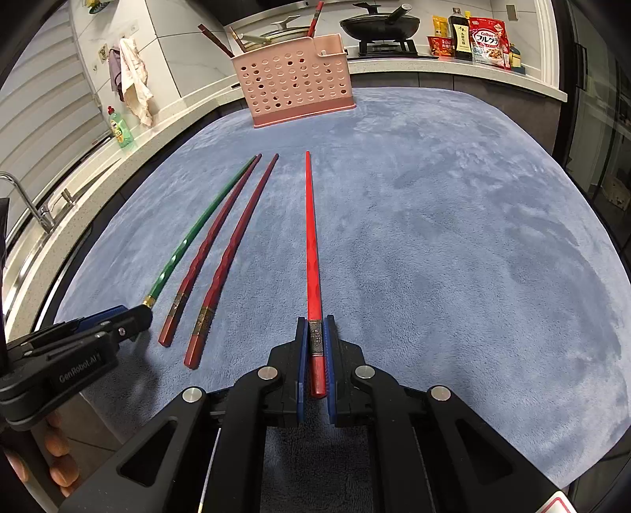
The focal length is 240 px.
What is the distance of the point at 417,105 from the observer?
0.332m

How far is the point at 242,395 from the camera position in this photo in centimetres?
6.1

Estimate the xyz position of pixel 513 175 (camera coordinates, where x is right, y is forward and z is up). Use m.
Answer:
(0.197, 0.174, 0.090)

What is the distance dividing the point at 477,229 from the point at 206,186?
284mm

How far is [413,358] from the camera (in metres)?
0.106

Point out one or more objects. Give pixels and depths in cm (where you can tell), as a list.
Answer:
- faucet (23,197)
- bright red chopstick (311,236): 16.7 cm
- pink perforated utensil basket (294,79): 31.5 cm
- black wok (380,23)

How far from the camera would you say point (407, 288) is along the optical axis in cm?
13.1

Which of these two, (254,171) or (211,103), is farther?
(211,103)

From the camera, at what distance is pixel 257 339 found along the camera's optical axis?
0.129 metres

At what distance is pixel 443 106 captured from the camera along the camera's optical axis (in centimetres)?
32.0

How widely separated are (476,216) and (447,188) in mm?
39

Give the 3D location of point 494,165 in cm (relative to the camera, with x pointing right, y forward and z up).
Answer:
(18.3, 18.8, 10.3)

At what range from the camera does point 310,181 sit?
21.4cm

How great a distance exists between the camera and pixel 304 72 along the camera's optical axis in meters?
0.303

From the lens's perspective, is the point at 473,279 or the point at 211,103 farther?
the point at 211,103

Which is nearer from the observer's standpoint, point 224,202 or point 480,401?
point 480,401

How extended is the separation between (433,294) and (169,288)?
0.188 meters

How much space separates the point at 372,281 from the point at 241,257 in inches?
3.73
